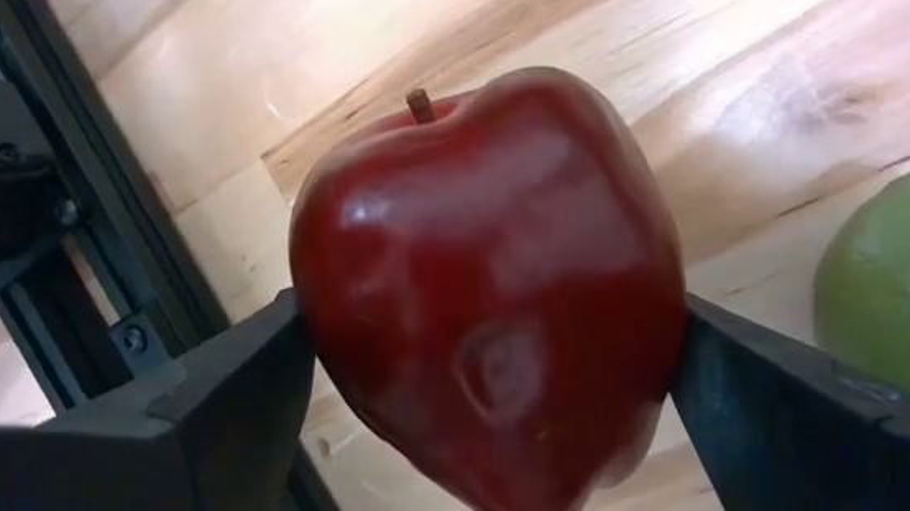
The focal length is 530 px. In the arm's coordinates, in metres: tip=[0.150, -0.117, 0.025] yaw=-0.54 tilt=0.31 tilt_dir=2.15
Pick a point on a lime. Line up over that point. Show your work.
Lime: at (894, 306)
Where the gripper would land: (490, 312)
Gap right in the image ~ 0.070 m
Gap up in the image ~ 0.007 m
Image right, in the arm's axes = (cos(yaw), sin(yaw)) = (cos(-0.54), sin(-0.54)) = (0.858, -0.514)
Image up, in the arm's axes = (-sin(yaw), cos(yaw)) = (0.514, 0.858)
Move = gap right * image right + gap up * image up = 0.070 * (0.858, -0.514) + 0.007 * (0.514, 0.858) = (0.064, -0.030) m
New position = tip + move = (0.150, -0.117) + (0.064, -0.030) = (0.214, -0.147) m
Length of the move = sqrt(0.064**2 + (-0.030)**2) = 0.071 m
Lined up to begin with (within 0.02 m)? 0.071 >= 0.02, so no
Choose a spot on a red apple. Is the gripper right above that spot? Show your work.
Red apple: at (485, 290)
Where the gripper would land: (490, 312)
Gap right in the image ~ 0.004 m
Gap up in the image ~ 0.014 m
Image right, in the arm's axes = (cos(yaw), sin(yaw)) = (cos(-0.54), sin(-0.54)) = (0.858, -0.514)
Image up, in the arm's axes = (-sin(yaw), cos(yaw)) = (0.514, 0.858)
Move = gap right * image right + gap up * image up = 0.004 * (0.858, -0.514) + 0.014 * (0.514, 0.858) = (0.011, 0.010) m
New position = tip + move = (0.150, -0.117) + (0.011, 0.010) = (0.161, -0.107) m
Length of the move = sqrt(0.011**2 + 0.010**2) = 0.015 m
Lined up (within 0.02 m)? 0.015 < 0.02, so yes
